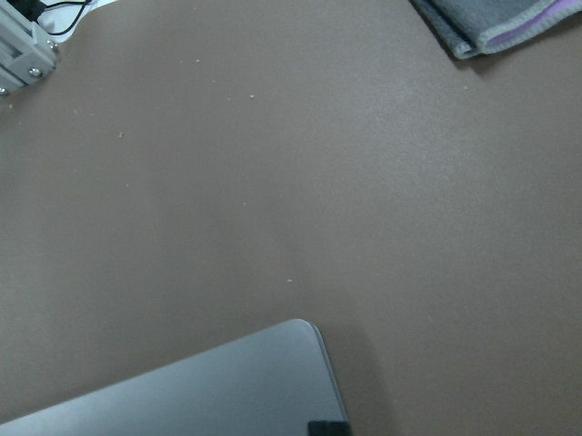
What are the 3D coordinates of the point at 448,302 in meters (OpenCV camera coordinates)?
(0.073, 0.040, 0.197)

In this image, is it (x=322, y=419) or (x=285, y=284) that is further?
(x=285, y=284)

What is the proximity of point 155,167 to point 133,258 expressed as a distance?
0.061m

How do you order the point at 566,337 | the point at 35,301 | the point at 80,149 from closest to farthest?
the point at 566,337, the point at 35,301, the point at 80,149

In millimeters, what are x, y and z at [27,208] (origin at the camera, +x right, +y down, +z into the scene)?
(-188, -6, 299)

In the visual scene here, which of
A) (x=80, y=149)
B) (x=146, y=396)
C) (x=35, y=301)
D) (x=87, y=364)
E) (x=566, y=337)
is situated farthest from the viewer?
(x=80, y=149)

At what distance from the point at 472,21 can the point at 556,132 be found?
0.239 ft

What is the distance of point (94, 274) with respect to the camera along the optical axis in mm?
263

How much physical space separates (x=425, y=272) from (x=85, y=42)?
1.041ft

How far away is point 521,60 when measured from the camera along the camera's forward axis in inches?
8.88

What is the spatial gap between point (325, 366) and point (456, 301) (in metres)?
0.069

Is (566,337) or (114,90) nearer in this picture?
(566,337)

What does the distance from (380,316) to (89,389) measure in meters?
0.168

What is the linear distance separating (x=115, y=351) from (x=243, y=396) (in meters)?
0.087

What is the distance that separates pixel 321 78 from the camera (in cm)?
26.1

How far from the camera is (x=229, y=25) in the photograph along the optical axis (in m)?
0.299

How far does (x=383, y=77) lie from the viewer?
0.812 ft

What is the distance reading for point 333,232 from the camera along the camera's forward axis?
225 millimetres

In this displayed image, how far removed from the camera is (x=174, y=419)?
209 mm

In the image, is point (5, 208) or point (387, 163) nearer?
point (387, 163)

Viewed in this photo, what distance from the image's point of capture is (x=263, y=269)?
23.0 centimetres

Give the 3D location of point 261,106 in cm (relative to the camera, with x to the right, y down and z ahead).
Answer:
(-2.0, -7.0, 26.7)

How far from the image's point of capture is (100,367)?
0.240 metres
